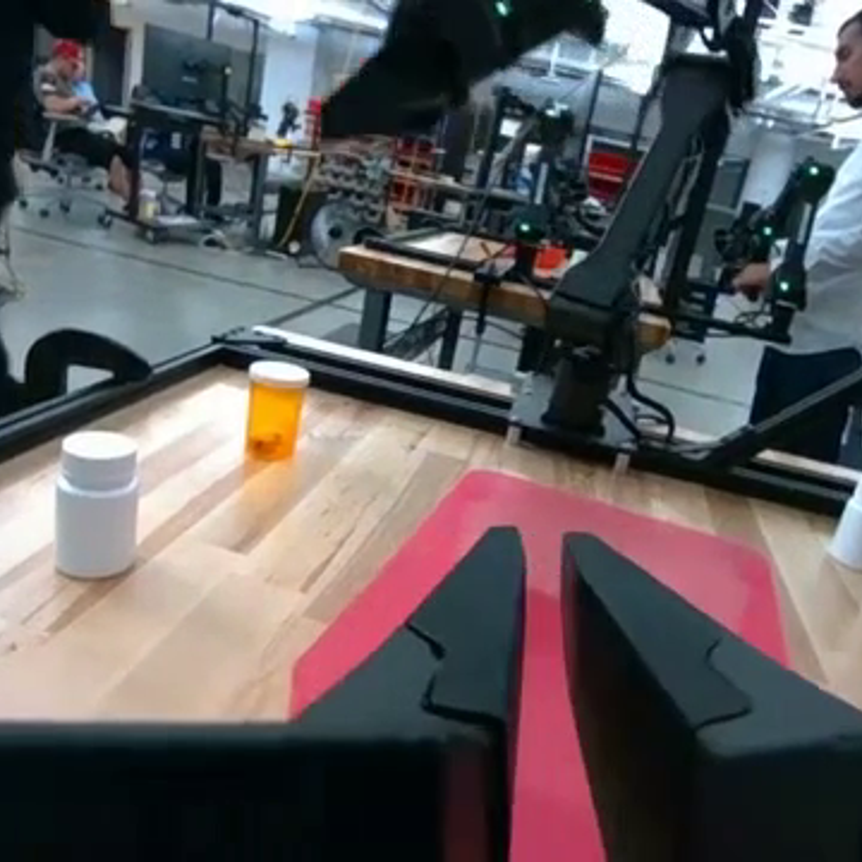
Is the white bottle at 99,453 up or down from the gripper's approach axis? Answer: down
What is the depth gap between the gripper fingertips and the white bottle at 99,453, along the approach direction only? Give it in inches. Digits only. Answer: 10.6
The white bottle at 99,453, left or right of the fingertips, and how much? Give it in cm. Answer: 20.5 left
